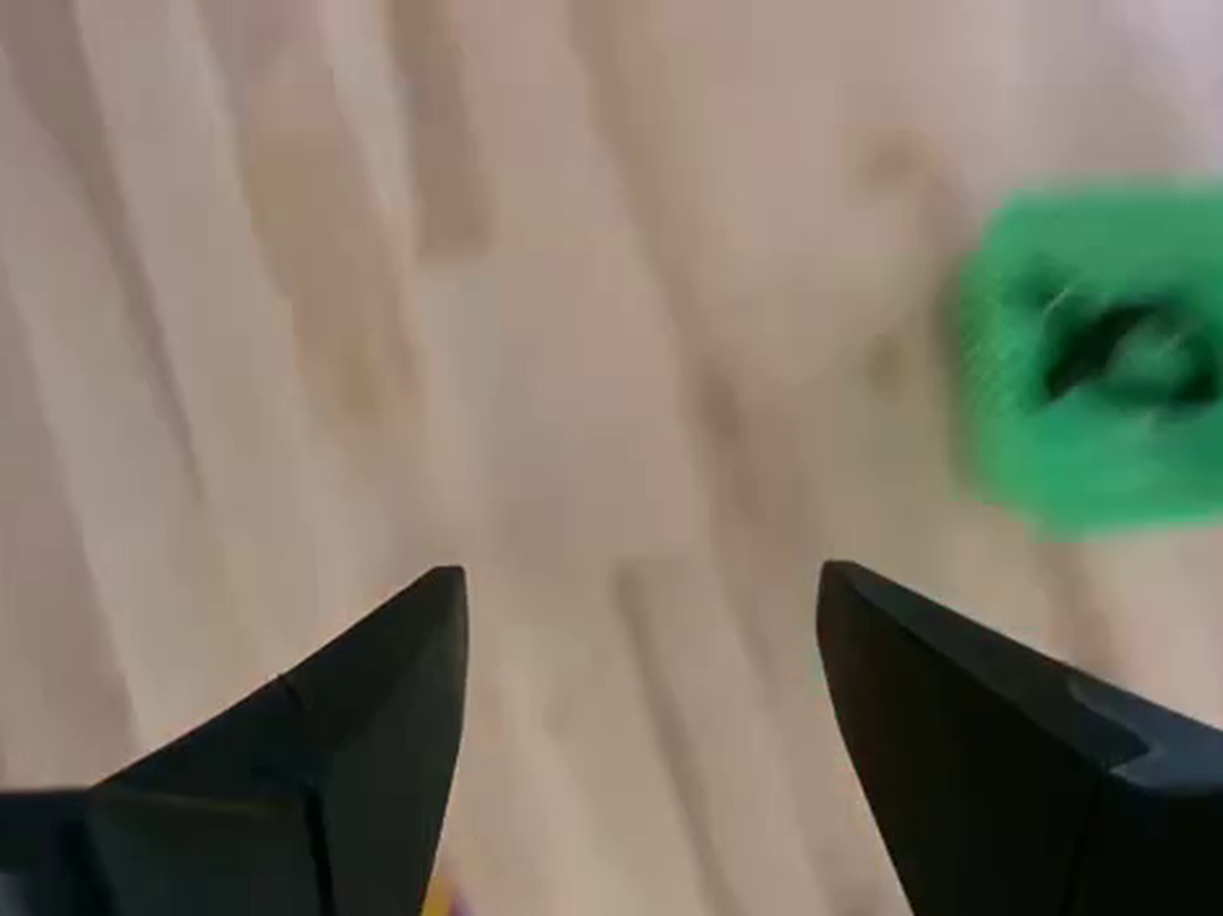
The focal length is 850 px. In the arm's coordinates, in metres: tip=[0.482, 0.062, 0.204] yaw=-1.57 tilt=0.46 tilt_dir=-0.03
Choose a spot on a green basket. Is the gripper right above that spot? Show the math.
Green basket: pixel (1174, 353)
Spot straight below the gripper: (601, 574)
Error right in the image ≈ 0.229 m
Error up in the image ≈ 0.087 m
Image right, in the arm's axes = (cos(yaw), sin(yaw)) = (cos(-1.57), sin(-1.57)) = (0.001, -1.000)
Image up, in the arm's axes = (-sin(yaw), cos(yaw)) = (1.000, 0.001)
Move = error right × image right + error up × image up = 0.229 × (0.001, -1.000) + 0.087 × (1.000, 0.001) = (0.087, -0.229) m
Goal = tip + move = (0.482, 0.062) + (0.087, -0.229) = (0.569, -0.167) m
Length of the move = √(0.087² + (-0.229)²) = 0.245 m
Lined up (within 0.02 m)? 0.245 ≥ 0.02, so no
